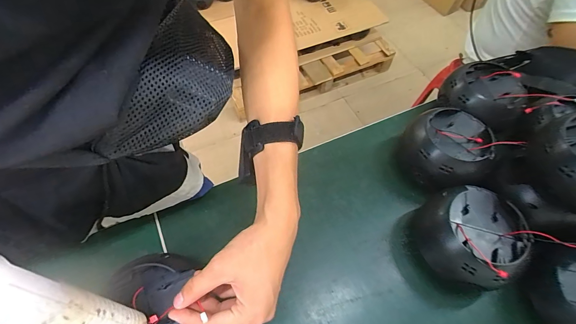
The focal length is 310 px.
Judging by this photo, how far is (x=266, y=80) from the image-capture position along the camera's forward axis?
0.313m

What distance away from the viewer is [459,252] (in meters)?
0.363

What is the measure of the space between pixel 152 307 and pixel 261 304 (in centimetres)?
14.5

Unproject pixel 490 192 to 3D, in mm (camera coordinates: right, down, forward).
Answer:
(269, 41, 405)

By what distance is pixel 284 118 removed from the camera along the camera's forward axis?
1.002 feet

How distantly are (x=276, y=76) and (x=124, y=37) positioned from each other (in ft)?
0.472

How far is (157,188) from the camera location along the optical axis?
352 millimetres

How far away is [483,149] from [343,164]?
202 mm

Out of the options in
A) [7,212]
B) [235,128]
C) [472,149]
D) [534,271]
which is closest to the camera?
[7,212]

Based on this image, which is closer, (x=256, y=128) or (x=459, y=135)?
(x=256, y=128)

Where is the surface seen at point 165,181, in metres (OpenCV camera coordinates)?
(-0.142, 0.022, 0.352)

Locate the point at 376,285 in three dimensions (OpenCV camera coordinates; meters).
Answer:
(0.121, 0.169, 0.418)

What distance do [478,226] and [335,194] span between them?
0.198 m

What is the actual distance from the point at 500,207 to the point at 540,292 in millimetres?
106

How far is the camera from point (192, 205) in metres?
0.466

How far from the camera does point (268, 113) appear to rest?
1.009 ft

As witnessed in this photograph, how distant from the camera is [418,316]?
0.397 metres

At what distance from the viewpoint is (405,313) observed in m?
0.398

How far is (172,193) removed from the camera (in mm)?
391

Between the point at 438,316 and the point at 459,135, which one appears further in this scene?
the point at 459,135

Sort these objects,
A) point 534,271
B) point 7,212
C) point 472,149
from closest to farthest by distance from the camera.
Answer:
point 7,212
point 534,271
point 472,149

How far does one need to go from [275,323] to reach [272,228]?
0.588 ft

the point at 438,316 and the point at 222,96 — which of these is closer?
the point at 222,96
